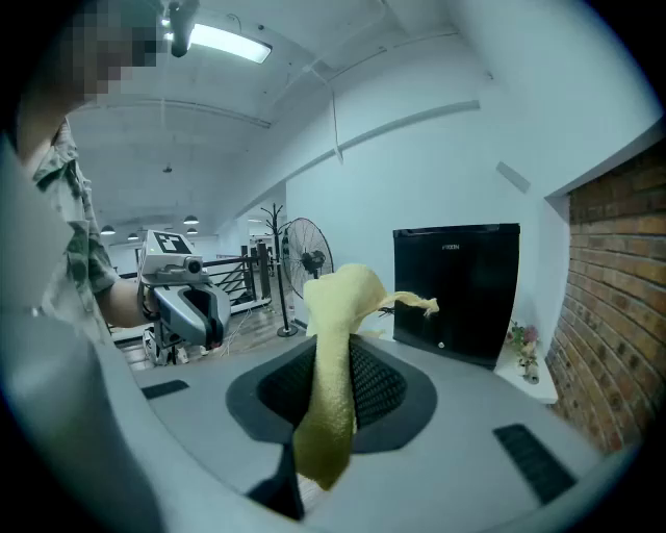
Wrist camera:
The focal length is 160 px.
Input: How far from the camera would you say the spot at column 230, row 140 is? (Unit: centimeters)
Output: approx. 233.6 cm
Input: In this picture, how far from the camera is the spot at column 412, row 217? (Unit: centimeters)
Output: approx. 105.5 cm
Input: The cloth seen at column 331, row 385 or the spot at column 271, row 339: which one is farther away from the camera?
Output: the spot at column 271, row 339
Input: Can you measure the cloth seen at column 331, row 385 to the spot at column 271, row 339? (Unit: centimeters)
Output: approx. 214.7 cm
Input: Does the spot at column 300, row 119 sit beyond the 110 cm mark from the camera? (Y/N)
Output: Y
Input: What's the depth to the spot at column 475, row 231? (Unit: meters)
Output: approx. 0.372 m
